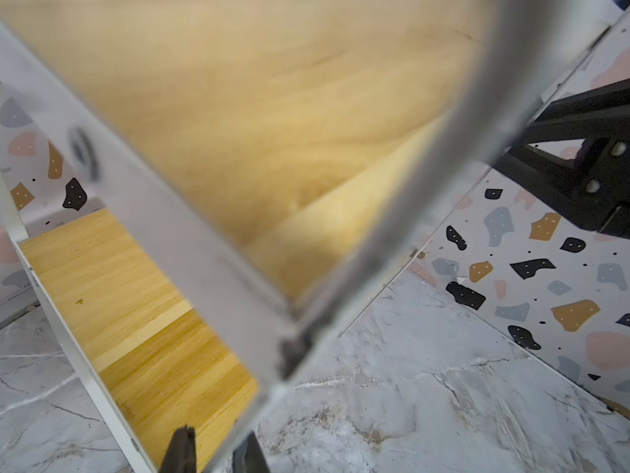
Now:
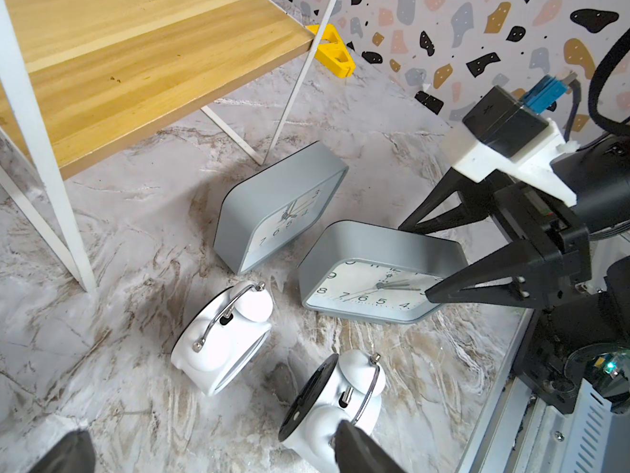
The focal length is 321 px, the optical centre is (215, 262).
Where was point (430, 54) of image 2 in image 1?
[461, 248]
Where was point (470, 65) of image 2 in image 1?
[516, 267]
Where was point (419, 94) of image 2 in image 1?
[451, 284]
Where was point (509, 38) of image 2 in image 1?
[564, 247]
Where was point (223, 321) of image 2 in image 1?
out of view
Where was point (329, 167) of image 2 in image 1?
out of view
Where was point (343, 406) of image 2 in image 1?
out of view
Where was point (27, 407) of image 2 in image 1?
out of view
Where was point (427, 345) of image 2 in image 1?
out of view
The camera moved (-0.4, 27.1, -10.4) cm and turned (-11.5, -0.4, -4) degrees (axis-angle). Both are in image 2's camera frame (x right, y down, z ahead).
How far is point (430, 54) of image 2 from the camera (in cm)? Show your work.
Same point in image 1: (461, 248)
Lens distortion: small, but non-square pixels can throw off triangulation
Estimated depth ~ 59.9 cm
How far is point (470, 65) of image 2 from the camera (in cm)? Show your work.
Same point in image 1: (516, 267)
Lens distortion: small, but non-square pixels can throw off triangulation
Estimated depth ~ 56.8 cm
